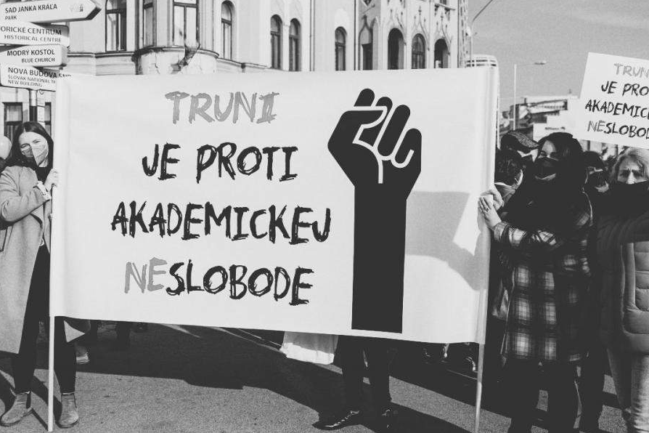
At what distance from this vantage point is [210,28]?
933 inches

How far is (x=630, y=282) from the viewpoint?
3498mm

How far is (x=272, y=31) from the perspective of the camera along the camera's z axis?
1051 inches

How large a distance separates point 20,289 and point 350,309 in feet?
6.95

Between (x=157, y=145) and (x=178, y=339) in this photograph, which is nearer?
(x=157, y=145)

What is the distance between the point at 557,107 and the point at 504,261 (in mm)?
62594

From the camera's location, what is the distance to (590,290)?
168 inches

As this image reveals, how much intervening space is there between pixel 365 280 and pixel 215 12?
21188 mm

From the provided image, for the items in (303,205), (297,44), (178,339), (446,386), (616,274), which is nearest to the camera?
(616,274)

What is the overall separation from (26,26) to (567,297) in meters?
5.22

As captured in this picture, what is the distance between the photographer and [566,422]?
4.28 m

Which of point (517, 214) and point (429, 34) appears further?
point (429, 34)

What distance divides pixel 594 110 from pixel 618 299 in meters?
3.00

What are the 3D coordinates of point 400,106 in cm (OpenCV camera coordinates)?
(42, -61, 435)

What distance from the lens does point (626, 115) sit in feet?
20.0

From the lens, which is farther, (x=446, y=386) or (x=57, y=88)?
(x=446, y=386)

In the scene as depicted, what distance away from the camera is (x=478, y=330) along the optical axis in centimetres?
432

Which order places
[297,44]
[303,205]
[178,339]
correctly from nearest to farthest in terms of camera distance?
1. [303,205]
2. [178,339]
3. [297,44]

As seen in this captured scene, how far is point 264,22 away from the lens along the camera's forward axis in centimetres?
2604

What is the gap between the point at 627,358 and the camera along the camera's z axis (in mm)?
3576

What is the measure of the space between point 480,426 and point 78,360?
3.46m

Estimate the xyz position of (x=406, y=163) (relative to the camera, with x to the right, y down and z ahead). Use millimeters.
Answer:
(458, -298, 4377)

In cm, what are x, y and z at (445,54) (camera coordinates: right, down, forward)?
(525, -704, 3407)
